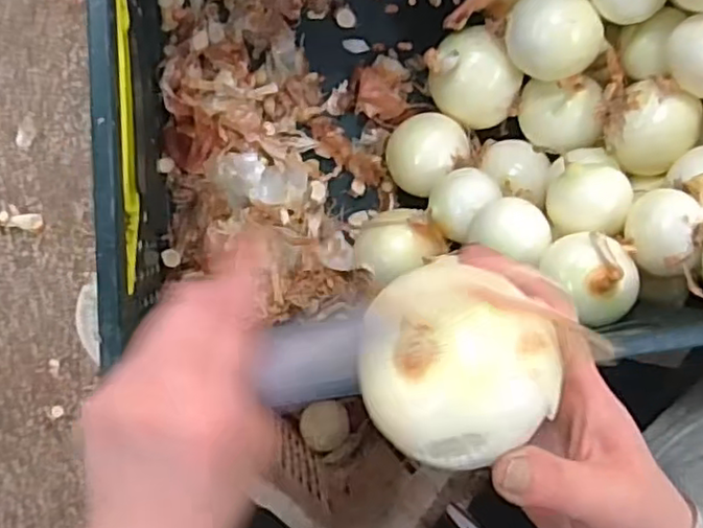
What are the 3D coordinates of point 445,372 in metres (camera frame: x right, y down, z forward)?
(0.033, 0.037, 0.237)

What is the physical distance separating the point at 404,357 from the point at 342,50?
0.53 metres

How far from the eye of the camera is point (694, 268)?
511 millimetres

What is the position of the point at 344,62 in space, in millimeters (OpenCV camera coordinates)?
(-7, -214, 708)

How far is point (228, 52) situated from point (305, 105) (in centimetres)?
9.2

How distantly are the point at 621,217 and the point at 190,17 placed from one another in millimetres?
446

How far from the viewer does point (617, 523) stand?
252 millimetres

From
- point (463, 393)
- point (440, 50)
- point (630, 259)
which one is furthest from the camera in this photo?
point (440, 50)

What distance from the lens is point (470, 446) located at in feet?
0.80

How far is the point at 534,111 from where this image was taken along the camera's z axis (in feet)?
2.14

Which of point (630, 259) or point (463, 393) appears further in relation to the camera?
point (630, 259)

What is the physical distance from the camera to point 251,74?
2.233 ft

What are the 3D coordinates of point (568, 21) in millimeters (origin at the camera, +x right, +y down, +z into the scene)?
(193, -216, 591)

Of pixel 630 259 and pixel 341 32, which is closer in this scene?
pixel 630 259

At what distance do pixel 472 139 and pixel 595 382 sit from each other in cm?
43.4

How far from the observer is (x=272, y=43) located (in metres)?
0.68

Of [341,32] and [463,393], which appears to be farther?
[341,32]

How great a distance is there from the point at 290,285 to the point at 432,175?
0.18 m

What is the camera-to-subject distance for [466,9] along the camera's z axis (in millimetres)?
636

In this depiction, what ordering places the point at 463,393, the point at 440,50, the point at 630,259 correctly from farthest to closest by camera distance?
the point at 440,50 → the point at 630,259 → the point at 463,393

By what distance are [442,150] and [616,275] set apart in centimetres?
22.1

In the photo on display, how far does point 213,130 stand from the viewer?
65.1 centimetres

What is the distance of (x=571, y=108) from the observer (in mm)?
640
